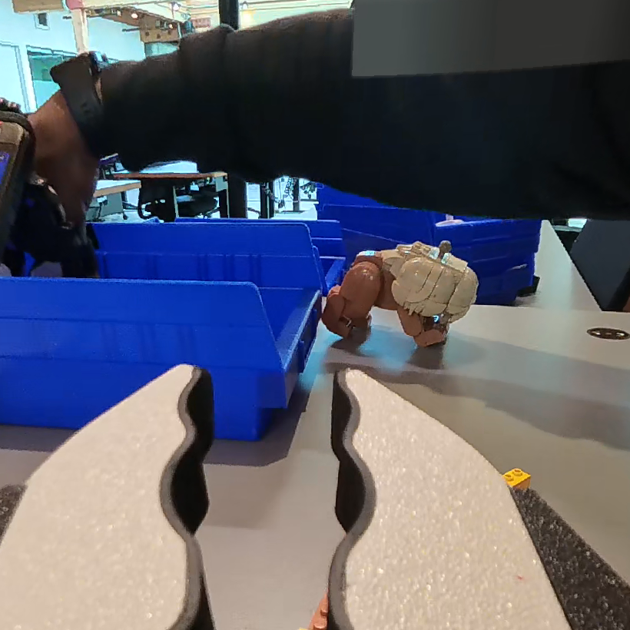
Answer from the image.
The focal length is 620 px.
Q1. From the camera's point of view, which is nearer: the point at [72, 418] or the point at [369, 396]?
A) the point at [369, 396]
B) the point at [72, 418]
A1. A) the point at [369, 396]

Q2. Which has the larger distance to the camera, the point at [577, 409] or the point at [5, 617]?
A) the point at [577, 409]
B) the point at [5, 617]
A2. A) the point at [577, 409]

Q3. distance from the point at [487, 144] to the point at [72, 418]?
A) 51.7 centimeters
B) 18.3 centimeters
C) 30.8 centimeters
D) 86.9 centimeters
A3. C) 30.8 centimeters

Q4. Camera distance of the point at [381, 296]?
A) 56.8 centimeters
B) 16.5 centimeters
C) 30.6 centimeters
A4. A) 56.8 centimeters

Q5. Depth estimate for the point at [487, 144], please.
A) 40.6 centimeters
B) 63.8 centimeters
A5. A) 40.6 centimeters

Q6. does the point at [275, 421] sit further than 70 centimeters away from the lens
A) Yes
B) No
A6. B) No

